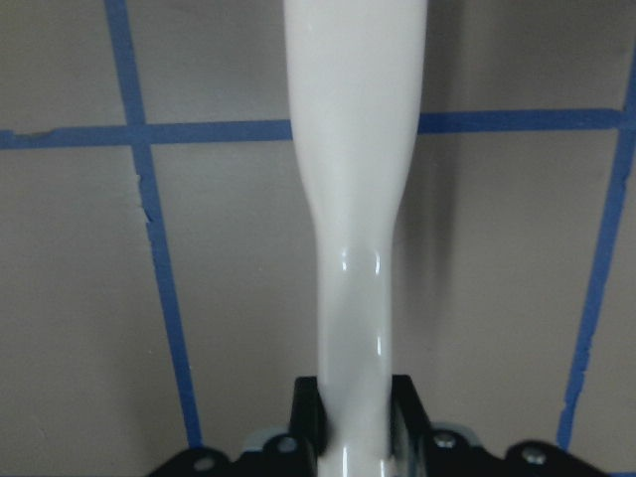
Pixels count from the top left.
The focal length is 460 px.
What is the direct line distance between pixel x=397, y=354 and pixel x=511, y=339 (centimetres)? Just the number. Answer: 6.6
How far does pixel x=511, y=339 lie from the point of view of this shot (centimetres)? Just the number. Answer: 26.5
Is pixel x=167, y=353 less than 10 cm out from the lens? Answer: no
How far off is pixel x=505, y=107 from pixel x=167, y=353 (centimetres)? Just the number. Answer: 22.9
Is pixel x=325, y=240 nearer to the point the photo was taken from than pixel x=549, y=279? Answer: yes
